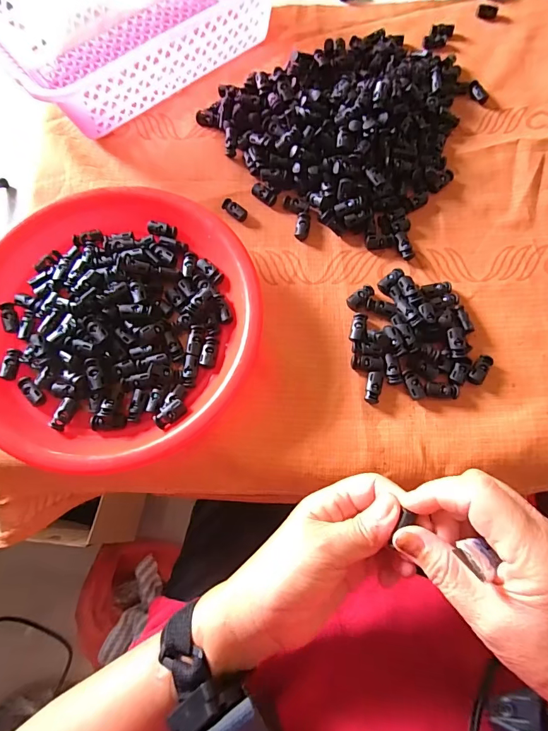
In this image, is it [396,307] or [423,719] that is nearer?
[423,719]

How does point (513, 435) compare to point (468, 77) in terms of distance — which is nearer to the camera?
point (513, 435)

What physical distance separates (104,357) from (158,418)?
73mm

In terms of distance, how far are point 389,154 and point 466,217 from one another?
0.102 metres

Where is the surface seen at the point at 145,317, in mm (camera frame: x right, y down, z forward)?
(-111, -42, 346)

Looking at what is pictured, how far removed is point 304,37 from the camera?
48.9cm

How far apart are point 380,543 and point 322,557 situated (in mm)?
38

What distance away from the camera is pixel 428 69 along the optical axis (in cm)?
44.1

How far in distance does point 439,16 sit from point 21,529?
738mm

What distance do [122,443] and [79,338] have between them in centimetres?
9.6

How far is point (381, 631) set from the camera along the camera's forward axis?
300 millimetres

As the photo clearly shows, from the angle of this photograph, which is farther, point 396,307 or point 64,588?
point 64,588

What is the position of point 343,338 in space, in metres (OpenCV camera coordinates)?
(0.064, -0.026, 0.372)

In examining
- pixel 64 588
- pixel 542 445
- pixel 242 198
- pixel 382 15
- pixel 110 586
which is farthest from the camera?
pixel 64 588

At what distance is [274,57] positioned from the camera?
1.573ft

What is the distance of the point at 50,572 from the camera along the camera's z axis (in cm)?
101.8

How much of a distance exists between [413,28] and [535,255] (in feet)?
1.069

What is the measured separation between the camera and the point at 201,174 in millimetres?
435

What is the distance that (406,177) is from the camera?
40.6 cm

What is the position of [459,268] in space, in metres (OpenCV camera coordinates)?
(0.182, -0.095, 0.392)

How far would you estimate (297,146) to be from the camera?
0.398m

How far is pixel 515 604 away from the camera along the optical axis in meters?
0.202

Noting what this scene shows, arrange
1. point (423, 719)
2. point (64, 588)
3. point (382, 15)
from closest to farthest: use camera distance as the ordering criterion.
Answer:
point (423, 719) → point (382, 15) → point (64, 588)
